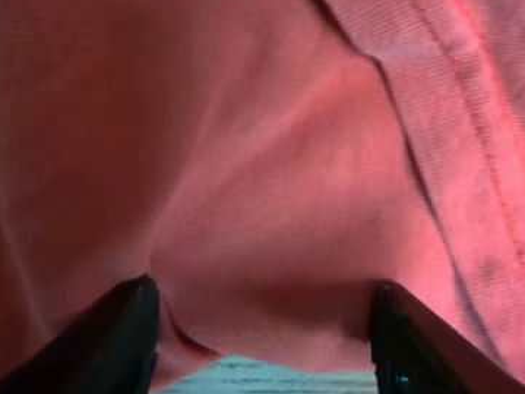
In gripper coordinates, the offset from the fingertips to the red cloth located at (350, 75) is 0.7in right, 1.6in up and 0.8in forward.
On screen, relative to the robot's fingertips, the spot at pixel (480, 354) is lower.
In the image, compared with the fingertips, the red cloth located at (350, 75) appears higher.
